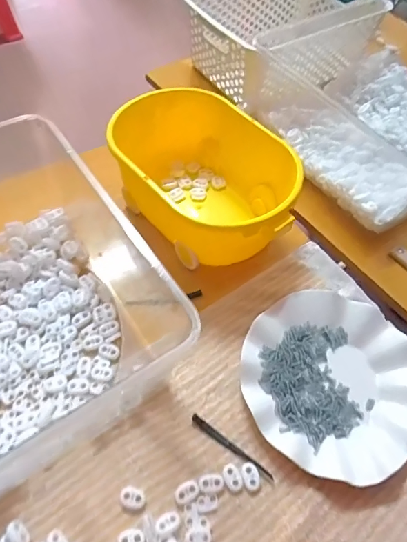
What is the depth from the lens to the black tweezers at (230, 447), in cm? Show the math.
Opposite edges: (191, 417), (274, 481)
Physical span across the view ≈ 9.9 cm
Span in the image = √((274 - 191)² + (481 - 417)²) = 105 px
Focal length ≈ 390 px
Distance = focal length · physical span / span in the image = 390 · 9.9 / 105 = 36.8 cm
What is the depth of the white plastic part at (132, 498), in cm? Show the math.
Opposite edges: (119, 498), (145, 498)
Physical span across the view ≈ 2.3 cm
Span in the image = 145 - 119 = 26 px
Distance = focal length · physical span / span in the image = 390 · 2.3 / 26 = 34.5 cm
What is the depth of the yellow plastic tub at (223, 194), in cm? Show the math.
Opposite edges: (130, 99), (268, 243)
Physical span across the view ≈ 24.6 cm
Span in the image = √((268 - 130)² + (243 - 99)²) = 199 px
Distance = focal length · physical span / span in the image = 390 · 24.6 / 199 = 48.2 cm
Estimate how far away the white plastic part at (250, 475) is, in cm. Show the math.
Opposite edges: (247, 462), (254, 492)
Physical span across the view ≈ 2.8 cm
Span in the image = √((254 - 247)² + (492 - 462)²) = 31 px
Distance = focal length · physical span / span in the image = 390 · 2.8 / 31 = 35.2 cm
